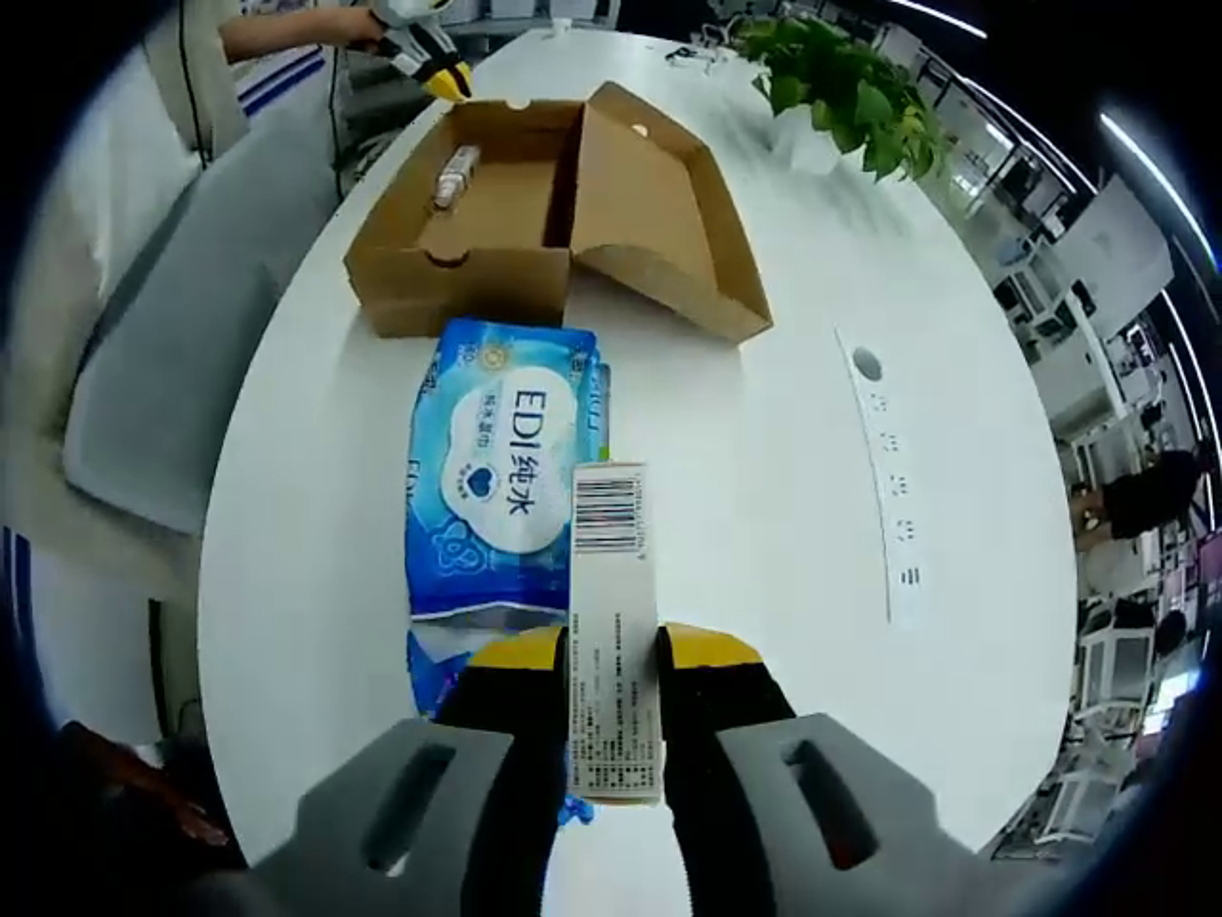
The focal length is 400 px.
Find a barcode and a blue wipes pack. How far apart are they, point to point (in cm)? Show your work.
Barcode: at (604, 505), depth ≈ 13.9 cm
Blue wipes pack: at (510, 402), depth ≈ 23.1 cm
Difference across the image ≈ 7.4 cm
Depth difference = 23.1 - 13.9 = 9.2 cm
Total distance = √(difference across the image² + depth difference²) = √(7.4² + 9.2²) = 11.8 cm
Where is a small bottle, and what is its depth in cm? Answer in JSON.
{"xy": [455, 176], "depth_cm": 32.6}
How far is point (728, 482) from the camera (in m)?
0.27
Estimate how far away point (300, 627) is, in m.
0.19
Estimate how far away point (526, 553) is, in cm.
20.5
